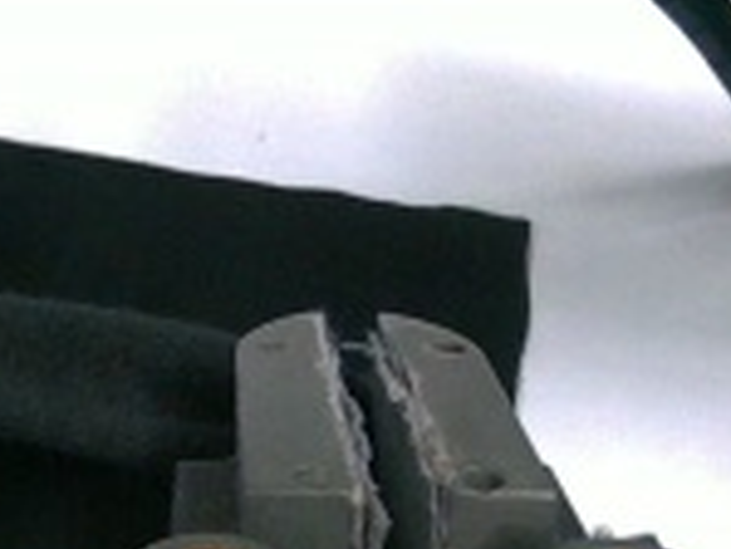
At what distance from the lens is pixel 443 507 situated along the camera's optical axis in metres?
0.083

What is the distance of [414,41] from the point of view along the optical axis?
272 millimetres

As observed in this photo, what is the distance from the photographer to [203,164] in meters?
0.237

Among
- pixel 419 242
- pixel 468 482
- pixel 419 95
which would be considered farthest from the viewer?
pixel 419 95

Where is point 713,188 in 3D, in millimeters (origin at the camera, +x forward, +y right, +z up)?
(259, 80, 20)

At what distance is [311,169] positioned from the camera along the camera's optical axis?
0.793 feet

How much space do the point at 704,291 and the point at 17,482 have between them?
15.0 centimetres

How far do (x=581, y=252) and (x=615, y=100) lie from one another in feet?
0.168

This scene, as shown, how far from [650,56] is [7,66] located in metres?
0.160

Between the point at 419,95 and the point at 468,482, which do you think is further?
the point at 419,95

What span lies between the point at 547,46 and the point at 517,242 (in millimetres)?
69

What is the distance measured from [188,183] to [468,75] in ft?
0.260

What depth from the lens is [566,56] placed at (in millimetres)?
279

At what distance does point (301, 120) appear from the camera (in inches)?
9.84

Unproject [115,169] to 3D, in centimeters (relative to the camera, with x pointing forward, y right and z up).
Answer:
(22.8, -5.4, 2.3)

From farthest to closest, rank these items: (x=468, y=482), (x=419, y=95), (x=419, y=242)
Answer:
(x=419, y=95), (x=419, y=242), (x=468, y=482)

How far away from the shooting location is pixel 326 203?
0.761ft

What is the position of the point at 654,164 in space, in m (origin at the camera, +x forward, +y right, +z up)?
(0.261, 0.067, 0.026)

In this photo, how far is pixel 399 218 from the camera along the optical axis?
23.3cm

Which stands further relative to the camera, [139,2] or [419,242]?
[139,2]

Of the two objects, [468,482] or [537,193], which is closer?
[468,482]

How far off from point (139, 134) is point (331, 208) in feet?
0.155

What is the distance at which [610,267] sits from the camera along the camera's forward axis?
239 mm
